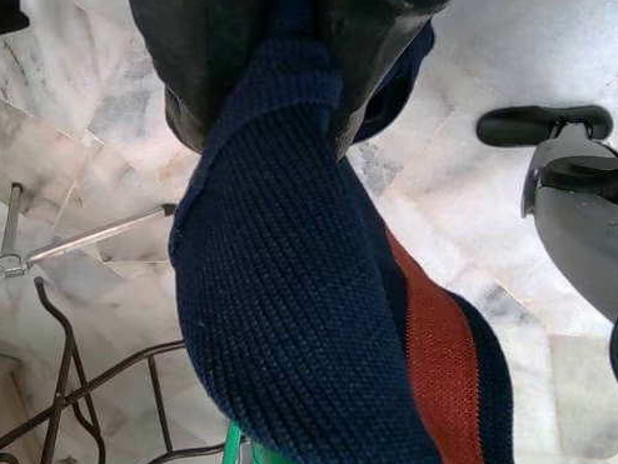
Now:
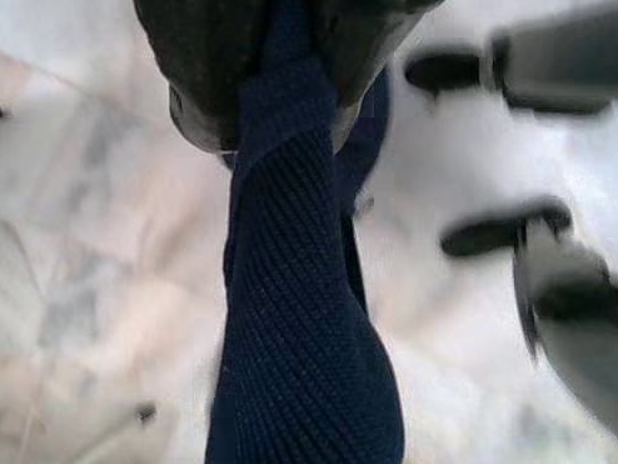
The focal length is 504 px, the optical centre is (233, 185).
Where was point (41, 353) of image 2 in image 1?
[91, 137]
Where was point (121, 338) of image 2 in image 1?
[163, 141]
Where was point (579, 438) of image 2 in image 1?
[532, 322]
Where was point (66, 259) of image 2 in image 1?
[129, 58]
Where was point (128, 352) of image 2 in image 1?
[166, 154]
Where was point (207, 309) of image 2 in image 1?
hidden
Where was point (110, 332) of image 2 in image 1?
[155, 133]
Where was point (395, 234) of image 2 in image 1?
[438, 107]
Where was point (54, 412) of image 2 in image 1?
[92, 190]
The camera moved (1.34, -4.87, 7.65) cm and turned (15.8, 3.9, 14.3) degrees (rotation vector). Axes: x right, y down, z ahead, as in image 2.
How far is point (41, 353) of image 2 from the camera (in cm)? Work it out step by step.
Match in image 1: (91, 137)
Lens distortion: small
With the camera's turn undone = (91, 137) rotated by (-15.8, -3.9, -14.3) degrees = (60, 319)
Shift in y = 319 - 353 = -34 px
Pixels from centre = 319 - 185 = 134 px
Depth = (focal length · move down - pixels from centre · move ahead) / shift = (504 · (-4.87) - 134 · 7.65) / (-34) = (-2454.48 - 1025.1) / (-34) = -3479.58 / (-34) = 102.3 cm
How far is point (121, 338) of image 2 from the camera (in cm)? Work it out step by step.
Match in image 1: (163, 141)
Lens distortion: small
With the camera's turn undone = (163, 141) rotated by (-15.8, -3.9, -14.3) degrees = (135, 304)
Shift in y = 304 - 338 = -34 px
Pixels from centre = 304 - 185 = 119 px
Depth = (focal length · move down - pixels from centre · move ahead) / shift = (504 · (-4.87) - 119 · 7.65) / (-34) = (-2454.48 - 910.35) / (-34) = -3364.83 / (-34) = 99.0 cm
